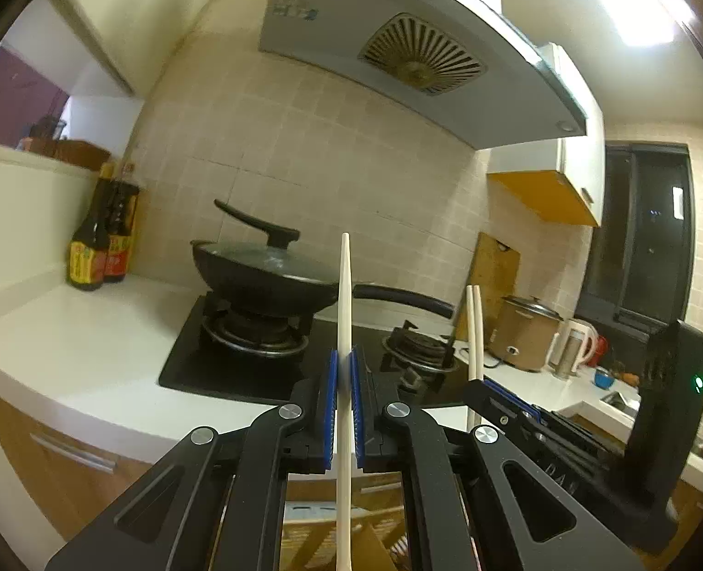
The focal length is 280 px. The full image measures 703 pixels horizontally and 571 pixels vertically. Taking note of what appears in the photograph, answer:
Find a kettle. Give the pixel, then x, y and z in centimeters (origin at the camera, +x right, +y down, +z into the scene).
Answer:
(576, 345), at (88.0, 23.4, 82.7)

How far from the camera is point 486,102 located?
652 mm

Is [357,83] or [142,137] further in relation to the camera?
[357,83]

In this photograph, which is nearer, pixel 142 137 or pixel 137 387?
pixel 137 387

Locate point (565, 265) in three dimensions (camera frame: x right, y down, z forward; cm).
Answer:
(105.6, -9.7, 110.2)

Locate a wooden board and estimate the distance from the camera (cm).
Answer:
(493, 267), 110.2 cm

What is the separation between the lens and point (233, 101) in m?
0.642

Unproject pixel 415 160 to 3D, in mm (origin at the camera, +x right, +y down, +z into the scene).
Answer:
(224, -433, 894)

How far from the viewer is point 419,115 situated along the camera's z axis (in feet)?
2.823

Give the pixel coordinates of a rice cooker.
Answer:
(525, 332)

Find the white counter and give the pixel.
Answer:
[84,341]

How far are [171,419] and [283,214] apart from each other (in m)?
0.652

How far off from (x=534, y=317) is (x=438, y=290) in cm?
38.4

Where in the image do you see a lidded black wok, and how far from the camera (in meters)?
[259, 277], 0.397 meters

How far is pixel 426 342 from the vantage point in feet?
2.322

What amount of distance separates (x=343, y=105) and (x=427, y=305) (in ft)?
2.273

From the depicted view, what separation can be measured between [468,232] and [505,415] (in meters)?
1.027

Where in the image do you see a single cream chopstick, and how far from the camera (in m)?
(345, 281), 0.149 m

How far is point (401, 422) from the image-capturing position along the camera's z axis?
71mm

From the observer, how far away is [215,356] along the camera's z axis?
397mm

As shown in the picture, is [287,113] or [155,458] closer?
[155,458]

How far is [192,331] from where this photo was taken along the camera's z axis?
0.448 metres

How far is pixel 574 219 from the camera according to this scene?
1010 millimetres
